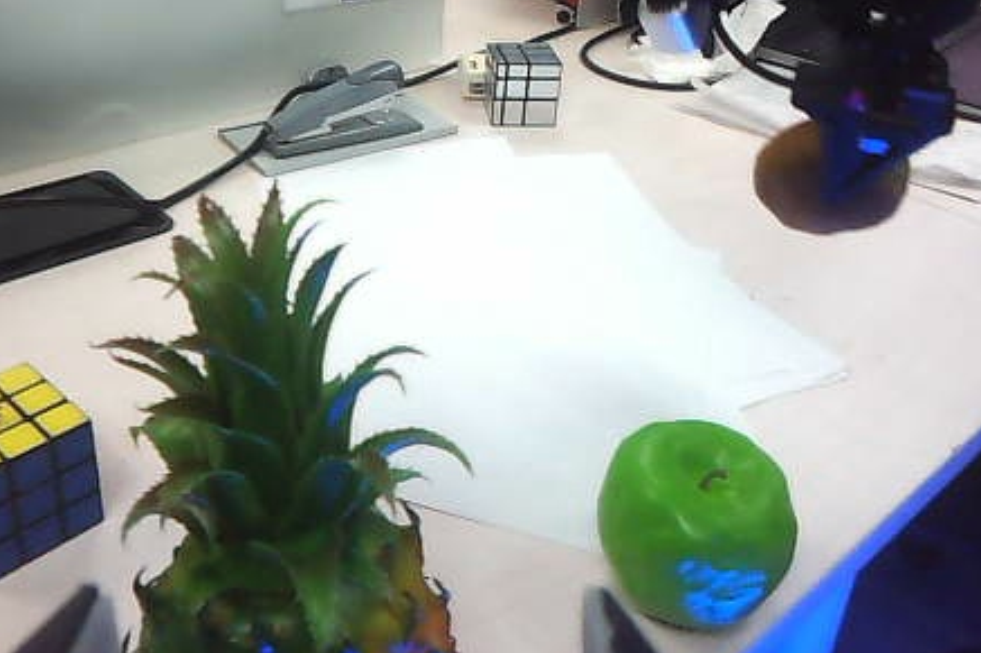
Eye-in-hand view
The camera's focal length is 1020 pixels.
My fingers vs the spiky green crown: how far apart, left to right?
Left: 3.7 cm

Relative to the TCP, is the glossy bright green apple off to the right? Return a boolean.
True

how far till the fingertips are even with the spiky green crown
13.1 cm

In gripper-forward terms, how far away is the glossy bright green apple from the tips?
23.0 cm

